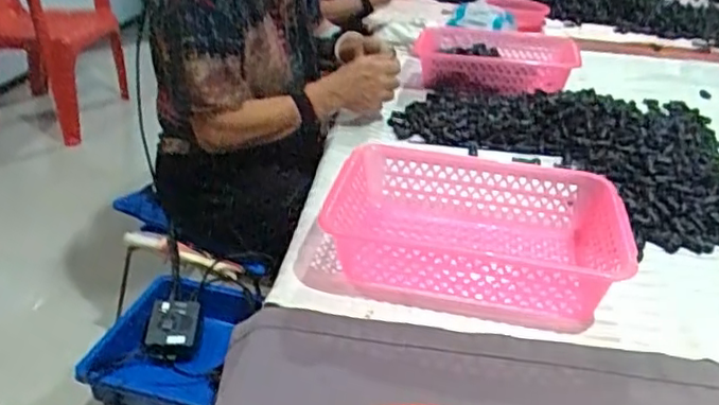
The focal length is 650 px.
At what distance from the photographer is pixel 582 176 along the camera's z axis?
30.10 inches

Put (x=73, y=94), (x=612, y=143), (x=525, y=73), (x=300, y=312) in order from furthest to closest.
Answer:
(x=73, y=94) > (x=525, y=73) > (x=612, y=143) > (x=300, y=312)

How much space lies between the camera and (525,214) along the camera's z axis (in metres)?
0.805

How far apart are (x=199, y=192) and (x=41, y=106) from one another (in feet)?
4.323

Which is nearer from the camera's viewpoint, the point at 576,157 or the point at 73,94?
the point at 576,157

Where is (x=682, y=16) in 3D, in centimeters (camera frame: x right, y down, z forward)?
(91.6, -52.8, 184.4)

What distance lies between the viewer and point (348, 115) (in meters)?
1.091

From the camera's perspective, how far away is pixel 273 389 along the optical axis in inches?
23.21

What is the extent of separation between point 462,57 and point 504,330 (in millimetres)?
698

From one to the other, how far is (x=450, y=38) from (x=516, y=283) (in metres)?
0.884

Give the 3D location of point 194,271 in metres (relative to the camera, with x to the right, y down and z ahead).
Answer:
(-0.283, 0.119, 1.115)

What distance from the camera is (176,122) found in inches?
40.74

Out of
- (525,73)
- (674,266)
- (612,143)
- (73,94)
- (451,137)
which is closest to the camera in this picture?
(674,266)

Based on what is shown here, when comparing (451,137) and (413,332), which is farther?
(451,137)

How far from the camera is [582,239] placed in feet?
2.473

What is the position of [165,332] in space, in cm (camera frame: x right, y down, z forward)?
(-29.7, 19.9, 99.6)

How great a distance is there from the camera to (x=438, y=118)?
1.093 m

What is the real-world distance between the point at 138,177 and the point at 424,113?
4.928 ft

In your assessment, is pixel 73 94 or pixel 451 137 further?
pixel 73 94

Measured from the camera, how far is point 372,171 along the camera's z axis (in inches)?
32.25

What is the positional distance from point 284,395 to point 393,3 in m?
1.797

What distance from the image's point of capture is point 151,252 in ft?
3.789

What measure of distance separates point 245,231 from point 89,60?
1.495m
